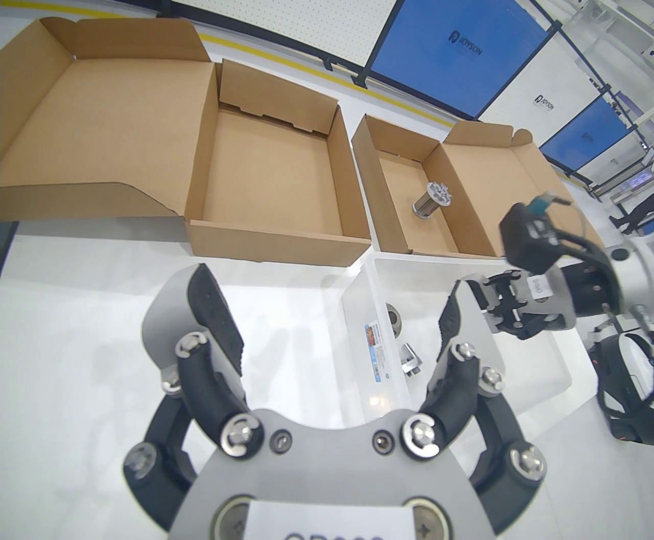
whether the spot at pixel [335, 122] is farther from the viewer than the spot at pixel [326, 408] yes
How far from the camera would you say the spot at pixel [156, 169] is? ~25.7 centimetres
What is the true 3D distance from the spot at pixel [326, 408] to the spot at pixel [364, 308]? ~12.2 centimetres
